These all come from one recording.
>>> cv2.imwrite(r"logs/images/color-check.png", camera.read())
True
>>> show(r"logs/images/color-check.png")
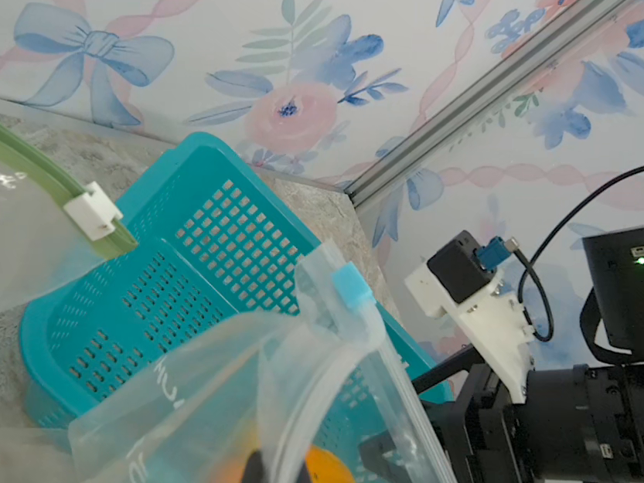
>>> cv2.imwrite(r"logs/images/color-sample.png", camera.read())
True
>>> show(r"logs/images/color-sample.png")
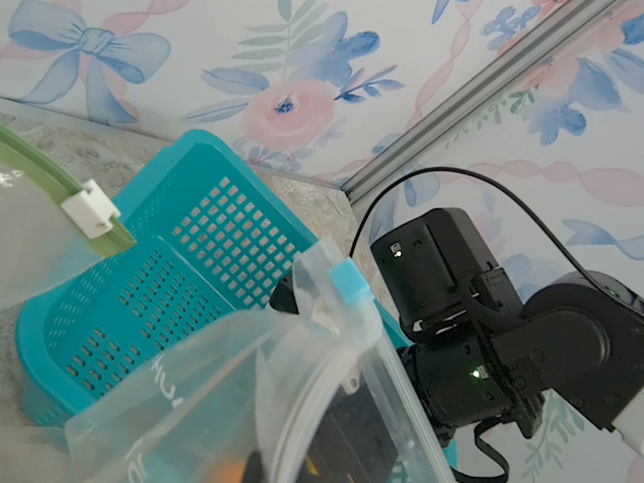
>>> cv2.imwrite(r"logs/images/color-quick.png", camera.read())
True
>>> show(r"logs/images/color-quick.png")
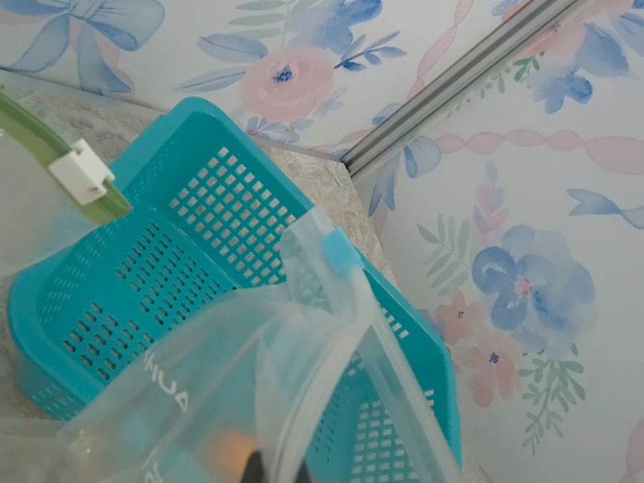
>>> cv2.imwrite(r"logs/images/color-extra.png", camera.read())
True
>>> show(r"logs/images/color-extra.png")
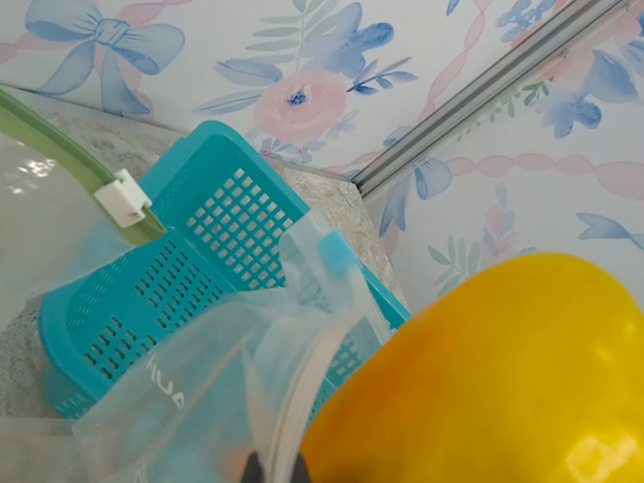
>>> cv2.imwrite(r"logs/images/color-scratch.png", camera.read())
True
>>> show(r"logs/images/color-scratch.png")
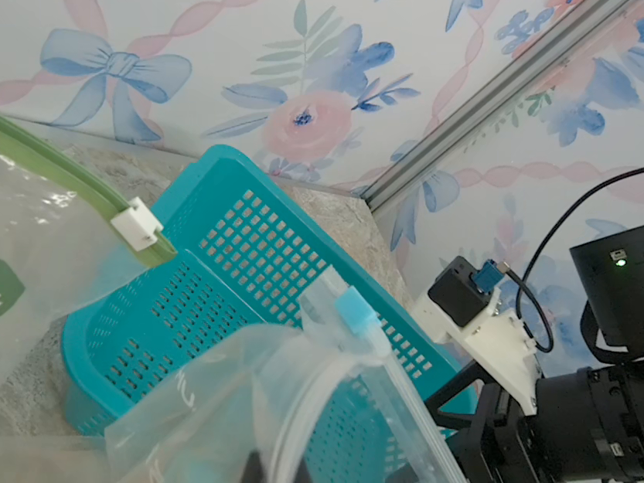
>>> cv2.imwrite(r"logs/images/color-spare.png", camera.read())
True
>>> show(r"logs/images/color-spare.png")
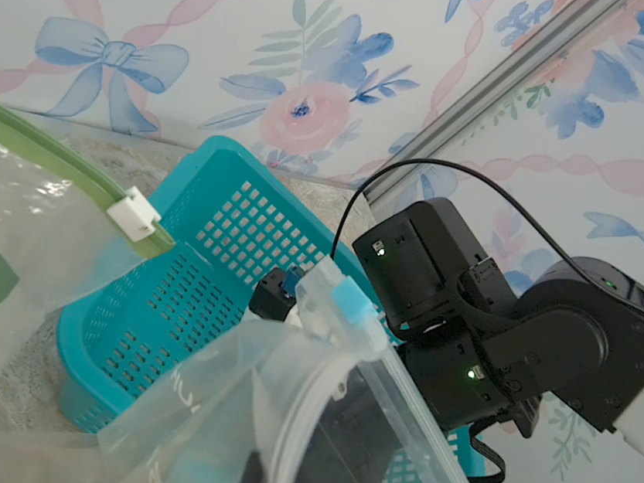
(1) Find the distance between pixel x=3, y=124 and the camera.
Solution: It's roughly 13.5 cm from the lens.
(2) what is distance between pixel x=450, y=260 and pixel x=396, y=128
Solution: Close to 48.8 cm.
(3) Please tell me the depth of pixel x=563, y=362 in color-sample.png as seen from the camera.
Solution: Roughly 31.2 cm from the viewpoint.
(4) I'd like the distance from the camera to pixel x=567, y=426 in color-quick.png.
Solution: Estimated at 68.4 cm.
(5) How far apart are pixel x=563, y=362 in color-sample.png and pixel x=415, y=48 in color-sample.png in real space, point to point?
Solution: That's roughly 43.7 cm.
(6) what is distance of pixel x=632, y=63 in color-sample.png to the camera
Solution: 65.7 cm, roughly.
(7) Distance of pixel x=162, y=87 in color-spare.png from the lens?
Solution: Close to 51.8 cm.
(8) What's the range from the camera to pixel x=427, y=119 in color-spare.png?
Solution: About 78.5 cm.
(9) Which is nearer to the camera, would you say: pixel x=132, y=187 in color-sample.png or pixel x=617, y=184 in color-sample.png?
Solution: Pixel x=132, y=187 in color-sample.png is closer.
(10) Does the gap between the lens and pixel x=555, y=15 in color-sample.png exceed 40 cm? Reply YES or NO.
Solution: YES.
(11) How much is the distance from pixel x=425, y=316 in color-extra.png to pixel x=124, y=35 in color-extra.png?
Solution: 43.9 cm or so.
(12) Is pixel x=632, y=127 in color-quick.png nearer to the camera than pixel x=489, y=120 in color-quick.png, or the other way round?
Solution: Pixel x=632, y=127 in color-quick.png sits closer.
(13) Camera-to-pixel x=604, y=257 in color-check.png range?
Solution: About 30.2 cm.
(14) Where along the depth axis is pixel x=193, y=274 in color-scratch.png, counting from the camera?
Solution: The depth is 50.3 cm.
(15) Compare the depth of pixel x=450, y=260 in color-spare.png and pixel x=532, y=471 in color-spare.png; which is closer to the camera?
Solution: Pixel x=450, y=260 in color-spare.png, I think.
